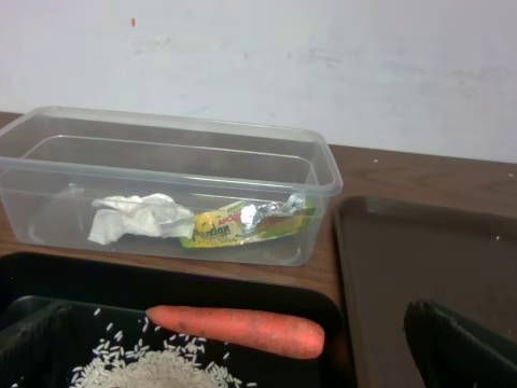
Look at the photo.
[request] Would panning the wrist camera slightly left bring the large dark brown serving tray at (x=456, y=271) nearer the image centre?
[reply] no
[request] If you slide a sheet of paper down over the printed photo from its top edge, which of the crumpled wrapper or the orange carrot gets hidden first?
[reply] the crumpled wrapper
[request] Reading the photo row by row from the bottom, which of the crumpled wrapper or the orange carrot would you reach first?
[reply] the orange carrot
